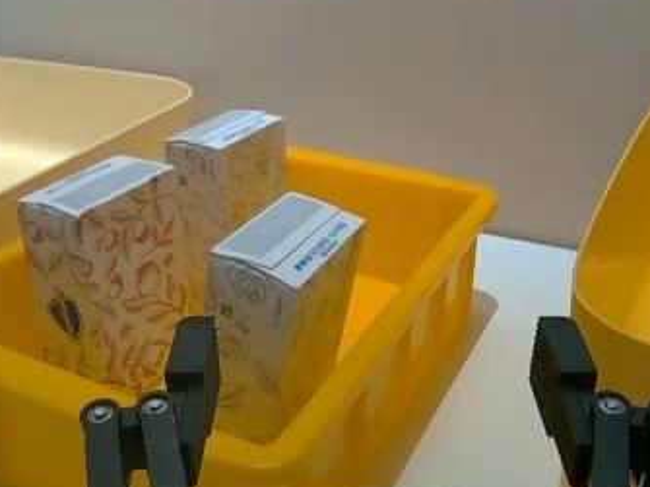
How far away does the surface at <239, 299> sit from the point where this was shot?
A. 14.7 centimetres
B. 26.4 centimetres
Answer: B
I'd like the distance from the camera to the surface at <553, 233>.
A. 50.8 centimetres
B. 35.8 centimetres
Answer: A
What's the range from the camera to the surface at <460, 88>?
A. 49.0 centimetres
B. 28.3 centimetres
Answer: A
The surface at <307, 28> or the surface at <313, 389>: which one is nearer the camera?
A. the surface at <313, 389>
B. the surface at <307, 28>
Answer: A
Give the depth of the surface at <92, 123> relative to the camera.
A. 60.9 centimetres
B. 175.6 centimetres
C. 103.4 centimetres
D. 35.9 centimetres
Answer: A
Estimate the distance that separates the surface at <239, 299> and the surface at <460, 88>.
A. 58.8 centimetres
B. 28.2 centimetres
Answer: B
What's the length of the vector from the surface at <92, 123> to the surface at <255, 435>?
A. 165.5 centimetres
B. 19.5 centimetres
C. 81.1 centimetres
D. 39.7 centimetres
Answer: D
Find the depth of the surface at <255, 435>.
A. 9.9 centimetres
B. 28.7 centimetres
C. 5.8 centimetres
D. 16.8 centimetres
Answer: B
